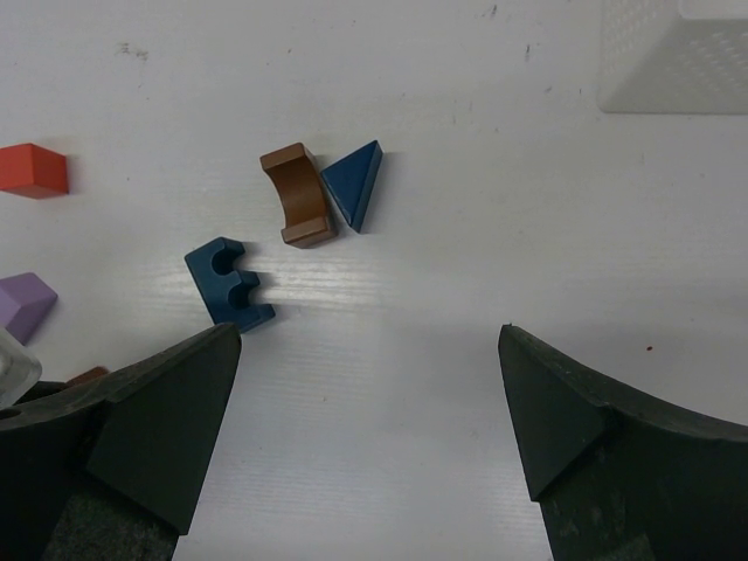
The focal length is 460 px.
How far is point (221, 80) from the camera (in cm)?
32.5
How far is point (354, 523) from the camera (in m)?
0.303
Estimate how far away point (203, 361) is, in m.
0.122
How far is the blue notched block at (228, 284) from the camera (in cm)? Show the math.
True size ≈ 6.1 cm
Opposite edges: (208, 242), (249, 328)
Apparent size = √((249 - 208)² + (328 - 242)²) = 95 px
Depth = focal length · true size / apparent size = 460 · 6.1 / 95 = 29.5 cm
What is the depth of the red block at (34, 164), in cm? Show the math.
True size ≈ 3.8 cm
Opposite edges: (34, 144), (34, 198)
Apparent size = 198 - 144 = 54 px
Depth = focal length · true size / apparent size = 460 · 3.8 / 54 = 32.4 cm
